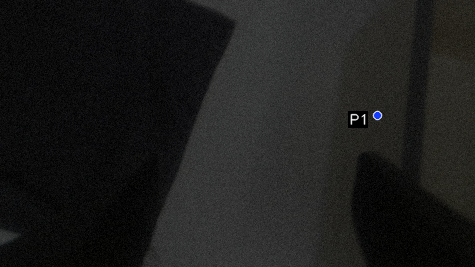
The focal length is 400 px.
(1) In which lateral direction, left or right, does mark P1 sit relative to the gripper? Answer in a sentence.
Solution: For mark P1, it's right.
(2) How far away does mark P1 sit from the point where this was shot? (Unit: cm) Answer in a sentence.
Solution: Its depth is about 37 centimeters.
